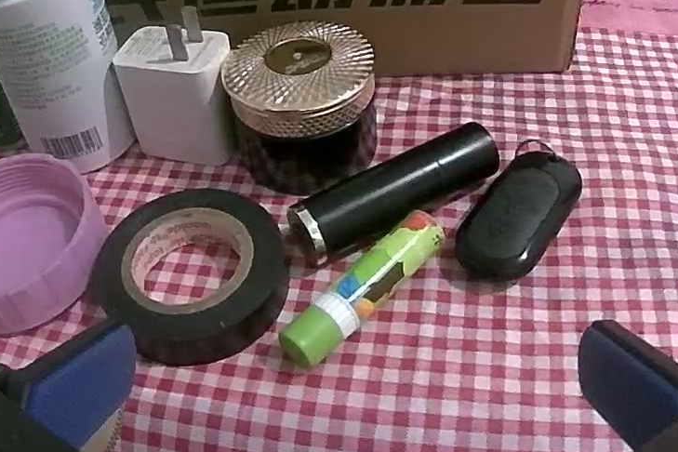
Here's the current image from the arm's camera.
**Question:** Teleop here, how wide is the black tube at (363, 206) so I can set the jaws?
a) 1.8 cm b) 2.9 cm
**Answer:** a) 1.8 cm

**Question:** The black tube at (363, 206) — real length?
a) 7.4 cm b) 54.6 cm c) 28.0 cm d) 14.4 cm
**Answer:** a) 7.4 cm

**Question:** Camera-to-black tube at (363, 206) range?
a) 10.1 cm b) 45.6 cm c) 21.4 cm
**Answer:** c) 21.4 cm

